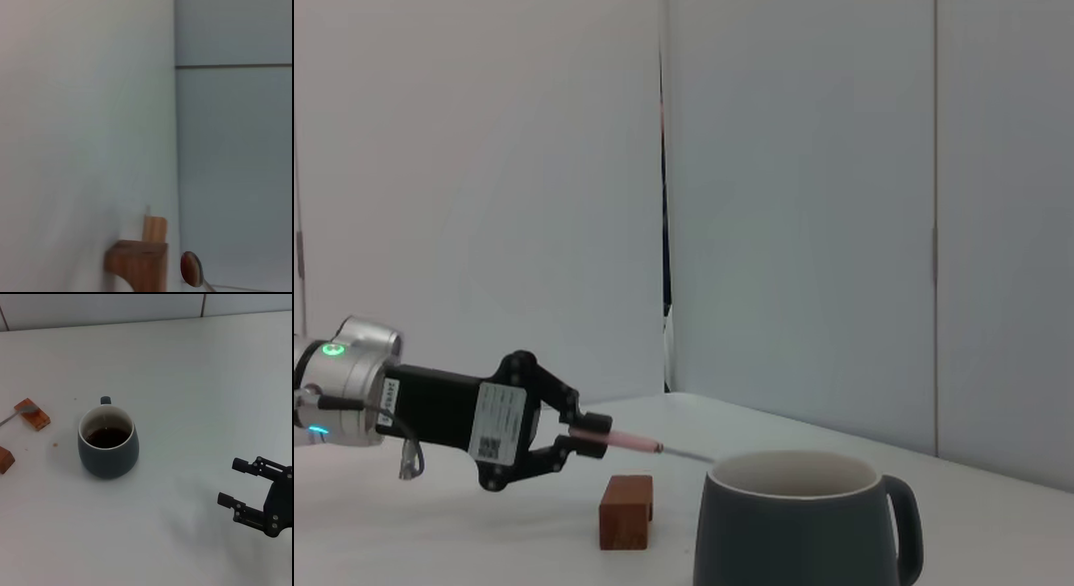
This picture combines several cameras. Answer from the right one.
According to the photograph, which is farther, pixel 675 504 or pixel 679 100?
pixel 679 100

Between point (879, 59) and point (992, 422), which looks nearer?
point (992, 422)

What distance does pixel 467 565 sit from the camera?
0.475 meters

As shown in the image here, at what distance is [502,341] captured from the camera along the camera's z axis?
2.935 feet

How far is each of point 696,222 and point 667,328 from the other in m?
0.144

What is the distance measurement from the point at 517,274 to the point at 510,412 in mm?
416

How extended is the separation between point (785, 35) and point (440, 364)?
49.7 cm

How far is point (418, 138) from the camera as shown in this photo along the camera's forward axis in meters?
0.835

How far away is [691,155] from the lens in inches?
37.67

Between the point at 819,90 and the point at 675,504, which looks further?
the point at 819,90

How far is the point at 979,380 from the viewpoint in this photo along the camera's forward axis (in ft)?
2.139

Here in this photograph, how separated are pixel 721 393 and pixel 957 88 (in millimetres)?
445

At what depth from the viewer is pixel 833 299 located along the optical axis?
0.782m

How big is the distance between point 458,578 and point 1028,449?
430 mm

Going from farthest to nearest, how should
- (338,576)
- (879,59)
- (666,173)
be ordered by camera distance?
(666,173) → (879,59) → (338,576)

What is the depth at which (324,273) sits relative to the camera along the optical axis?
2.610 ft

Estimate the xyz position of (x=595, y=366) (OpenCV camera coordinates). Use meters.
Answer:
(-0.107, 0.088, 0.956)

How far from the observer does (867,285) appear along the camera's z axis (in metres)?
0.743

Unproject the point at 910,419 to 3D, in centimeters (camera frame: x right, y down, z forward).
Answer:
(20.3, 11.3, 71.3)

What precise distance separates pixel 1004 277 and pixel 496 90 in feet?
1.831

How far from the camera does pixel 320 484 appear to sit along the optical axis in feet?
2.125

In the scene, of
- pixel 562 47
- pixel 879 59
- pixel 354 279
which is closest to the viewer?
pixel 879 59

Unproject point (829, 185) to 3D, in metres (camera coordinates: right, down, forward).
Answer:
(0.141, -0.104, 0.774)
